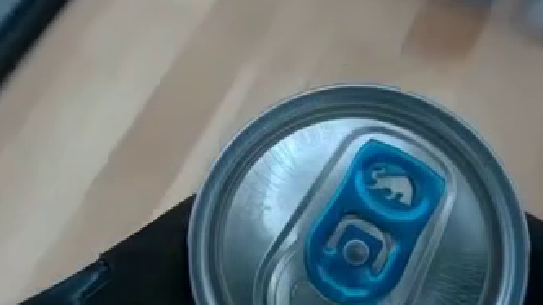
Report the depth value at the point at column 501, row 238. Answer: ~3.2 inches
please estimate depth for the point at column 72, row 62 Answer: ~14.7 inches
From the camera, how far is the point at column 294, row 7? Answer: ~15.2 inches
